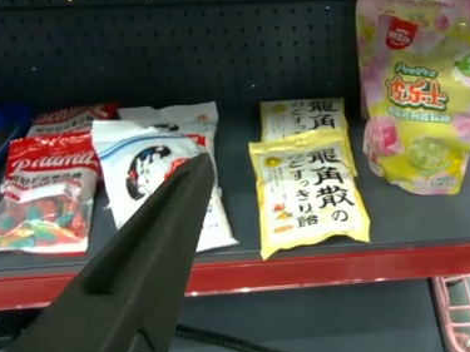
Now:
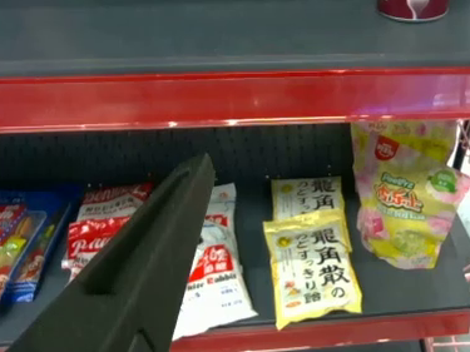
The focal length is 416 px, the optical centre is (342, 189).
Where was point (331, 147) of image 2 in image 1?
[331, 59]
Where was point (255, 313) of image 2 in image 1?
[234, 241]
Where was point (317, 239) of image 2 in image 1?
[314, 159]
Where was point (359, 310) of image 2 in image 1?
[366, 237]
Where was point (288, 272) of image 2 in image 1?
[278, 194]
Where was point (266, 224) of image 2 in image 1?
[252, 145]
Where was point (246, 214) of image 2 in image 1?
[229, 138]
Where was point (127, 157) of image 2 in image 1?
[85, 67]
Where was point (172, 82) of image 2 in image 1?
out of view
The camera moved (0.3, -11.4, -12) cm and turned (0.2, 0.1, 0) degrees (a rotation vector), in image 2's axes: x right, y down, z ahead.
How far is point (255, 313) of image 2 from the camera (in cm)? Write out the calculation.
In image 1: (234, 241)
Lens distortion: small
With the camera's turn undone = (234, 241) rotated by (-0.2, -0.1, 0) degrees = (233, 242)
Shift in y = 242 − 313 = -71 px
Pixels from centre = 242 − 189 = 53 px
Depth = (focal length × move down − pixels from centre × move ahead) ÷ shift = (416 × (-11.4) − 53 × (-12)) ÷ (-71) = (-4742.4 − (-636)) ÷ (-71) = -4106.4 ÷ (-71) = 57.8 cm
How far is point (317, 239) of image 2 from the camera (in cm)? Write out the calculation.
In image 1: (314, 159)
Lens distortion: small
With the camera's turn undone = (314, 159) rotated by (-0.2, -0.1, 0) degrees = (313, 160)
Shift in y = 160 − 239 = -79 px
Pixels from centre = 160 − 189 = -29 px
Depth = (focal length × move down − pixels from centre × move ahead) ÷ shift = (416 × (-11.4) − (-29) × (-12)) ÷ (-79) = (-4742.4 − 348) ÷ (-79) = -5090.4 ÷ (-79) = 64.4 cm
